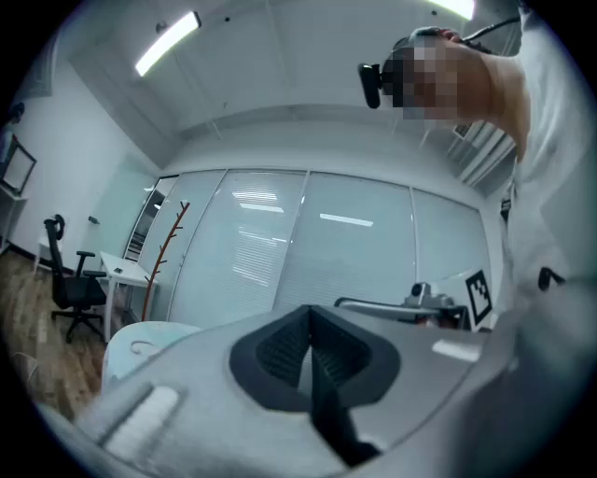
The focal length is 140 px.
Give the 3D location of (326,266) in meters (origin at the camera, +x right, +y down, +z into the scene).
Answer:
(0.206, 0.231, 1.108)

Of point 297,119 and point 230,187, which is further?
point 297,119

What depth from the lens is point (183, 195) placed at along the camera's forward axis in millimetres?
1667

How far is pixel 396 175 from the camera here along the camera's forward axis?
1304 millimetres

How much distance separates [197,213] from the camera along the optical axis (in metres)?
1.48

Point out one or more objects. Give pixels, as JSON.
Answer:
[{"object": "table", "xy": [130, 344]}]

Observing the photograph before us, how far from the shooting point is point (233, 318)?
1031mm

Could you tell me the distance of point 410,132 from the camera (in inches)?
58.71

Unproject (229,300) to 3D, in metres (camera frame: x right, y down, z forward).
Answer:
(-0.621, 0.543, 1.091)

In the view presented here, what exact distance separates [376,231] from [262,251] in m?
1.02

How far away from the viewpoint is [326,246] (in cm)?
116.8

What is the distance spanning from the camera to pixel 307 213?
4.260 ft

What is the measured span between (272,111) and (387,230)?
2387 millimetres

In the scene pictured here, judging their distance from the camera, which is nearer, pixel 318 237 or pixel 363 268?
pixel 363 268

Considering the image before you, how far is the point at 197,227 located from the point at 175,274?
58.2 cm

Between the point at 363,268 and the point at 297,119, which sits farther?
the point at 297,119

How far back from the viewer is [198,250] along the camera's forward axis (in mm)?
1299

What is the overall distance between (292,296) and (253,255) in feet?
1.63
